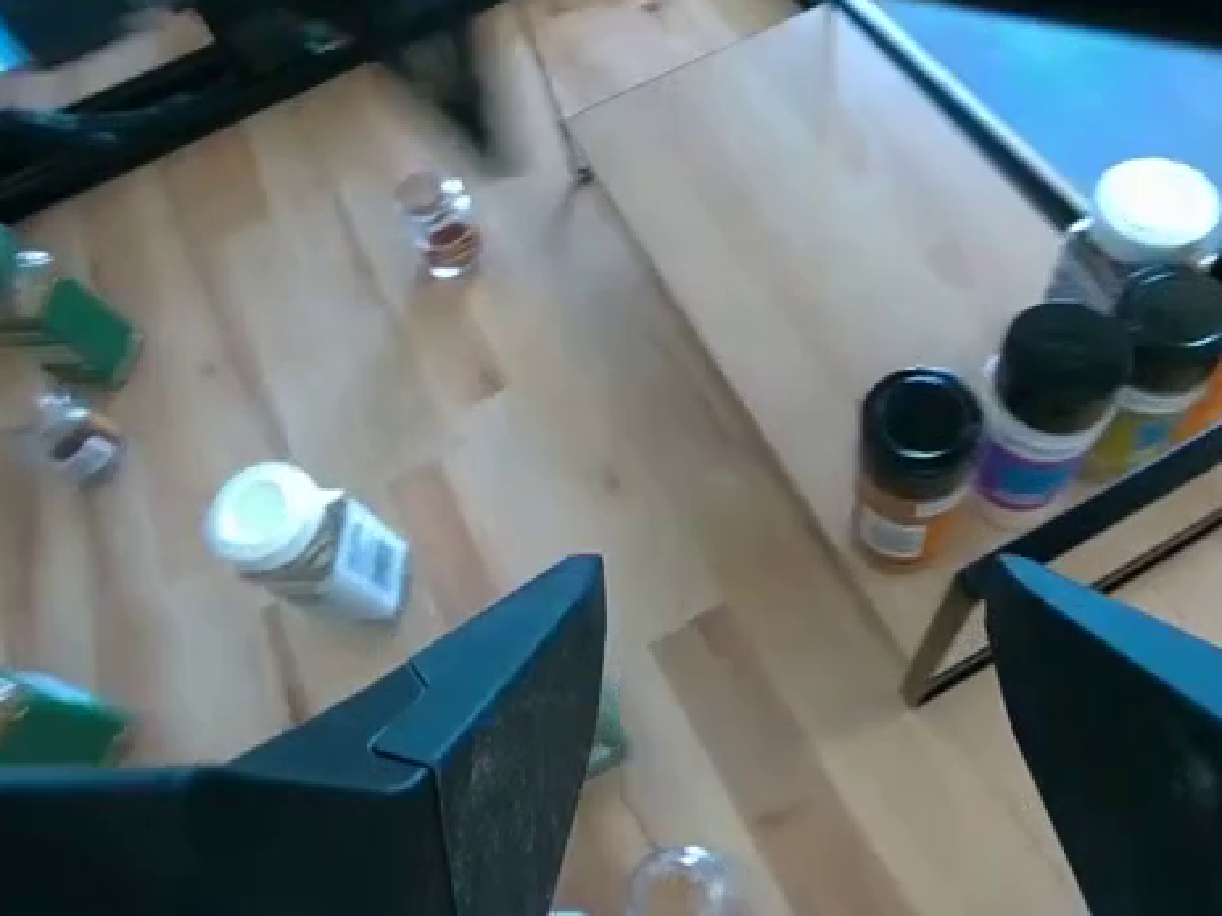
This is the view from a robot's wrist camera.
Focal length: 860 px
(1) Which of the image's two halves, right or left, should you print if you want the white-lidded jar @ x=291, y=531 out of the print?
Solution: right
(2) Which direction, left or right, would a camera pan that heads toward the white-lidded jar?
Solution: left
